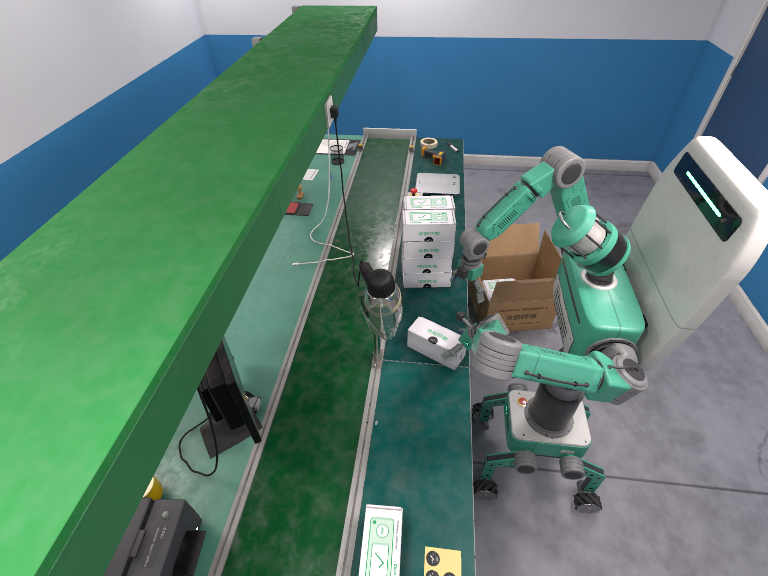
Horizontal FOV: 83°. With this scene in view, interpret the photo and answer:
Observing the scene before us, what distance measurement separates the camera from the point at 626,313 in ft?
3.84

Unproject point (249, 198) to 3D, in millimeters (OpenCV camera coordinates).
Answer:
(-310, -206, 994)

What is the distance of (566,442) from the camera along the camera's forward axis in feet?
5.66

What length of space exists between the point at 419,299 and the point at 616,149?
3.20 meters

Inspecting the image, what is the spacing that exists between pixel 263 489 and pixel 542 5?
373.6 centimetres

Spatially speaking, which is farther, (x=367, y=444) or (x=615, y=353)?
(x=367, y=444)

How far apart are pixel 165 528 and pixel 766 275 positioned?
3267 mm

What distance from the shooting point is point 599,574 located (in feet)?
5.70

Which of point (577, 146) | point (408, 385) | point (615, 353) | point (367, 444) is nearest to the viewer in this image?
point (615, 353)

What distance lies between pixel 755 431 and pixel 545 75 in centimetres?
292.9

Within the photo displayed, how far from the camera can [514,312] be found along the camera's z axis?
8.341 feet

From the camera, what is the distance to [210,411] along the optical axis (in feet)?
4.47

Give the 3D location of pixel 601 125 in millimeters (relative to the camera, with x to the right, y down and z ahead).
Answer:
(1932, -1444, 3826)

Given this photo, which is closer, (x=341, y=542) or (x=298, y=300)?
(x=341, y=542)

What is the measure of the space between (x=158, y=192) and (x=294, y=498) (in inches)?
35.87

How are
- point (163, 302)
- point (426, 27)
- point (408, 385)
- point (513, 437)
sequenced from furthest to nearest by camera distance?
point (426, 27) > point (513, 437) > point (408, 385) > point (163, 302)

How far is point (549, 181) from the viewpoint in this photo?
1.27 meters

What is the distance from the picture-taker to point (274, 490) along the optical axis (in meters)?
1.27

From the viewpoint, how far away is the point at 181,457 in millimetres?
1339

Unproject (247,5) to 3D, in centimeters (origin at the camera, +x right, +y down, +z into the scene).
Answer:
(-111.2, -230.2, 351.0)

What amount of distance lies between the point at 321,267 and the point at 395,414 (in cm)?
81.9

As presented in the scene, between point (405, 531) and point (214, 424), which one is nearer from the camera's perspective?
point (405, 531)

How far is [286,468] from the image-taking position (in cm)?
131.5
